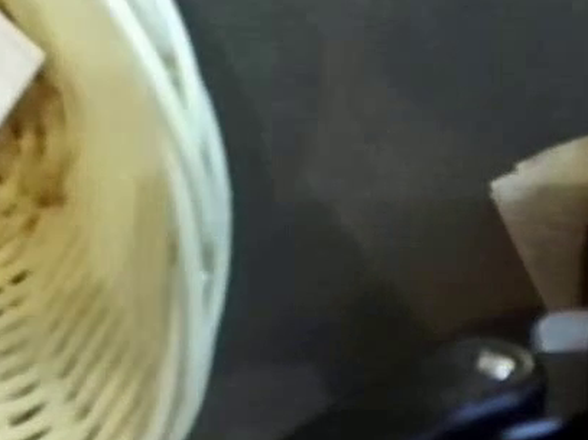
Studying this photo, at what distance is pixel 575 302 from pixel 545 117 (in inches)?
1.55

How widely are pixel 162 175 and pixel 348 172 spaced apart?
0.180ft

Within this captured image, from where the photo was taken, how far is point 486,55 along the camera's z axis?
0.181 meters

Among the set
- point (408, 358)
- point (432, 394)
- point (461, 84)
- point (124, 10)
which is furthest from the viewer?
point (408, 358)

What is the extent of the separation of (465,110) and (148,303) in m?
0.064

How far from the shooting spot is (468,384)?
11.4 cm

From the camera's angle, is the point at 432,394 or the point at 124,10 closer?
the point at 432,394

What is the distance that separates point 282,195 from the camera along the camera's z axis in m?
0.200

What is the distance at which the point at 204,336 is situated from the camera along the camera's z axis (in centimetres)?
15.7

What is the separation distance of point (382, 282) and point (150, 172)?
0.066 metres

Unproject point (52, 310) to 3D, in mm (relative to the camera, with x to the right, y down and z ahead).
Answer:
(-43, 16, 202)

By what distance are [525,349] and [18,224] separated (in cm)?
11.4

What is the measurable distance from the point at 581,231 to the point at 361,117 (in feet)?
0.166

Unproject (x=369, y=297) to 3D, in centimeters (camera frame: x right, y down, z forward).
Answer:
(1.5, 1.5, 20.5)

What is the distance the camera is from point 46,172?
20.2 centimetres

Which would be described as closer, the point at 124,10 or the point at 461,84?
the point at 124,10

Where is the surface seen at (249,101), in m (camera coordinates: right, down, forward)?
(-0.008, -0.021, 0.193)

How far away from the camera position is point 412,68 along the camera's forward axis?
18.4 centimetres

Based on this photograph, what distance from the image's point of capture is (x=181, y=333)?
0.506 ft

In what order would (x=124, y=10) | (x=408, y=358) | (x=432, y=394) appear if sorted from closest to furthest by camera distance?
(x=432, y=394) < (x=124, y=10) < (x=408, y=358)

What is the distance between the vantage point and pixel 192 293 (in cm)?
15.2

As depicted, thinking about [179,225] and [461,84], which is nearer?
[179,225]

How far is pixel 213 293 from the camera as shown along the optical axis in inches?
6.12
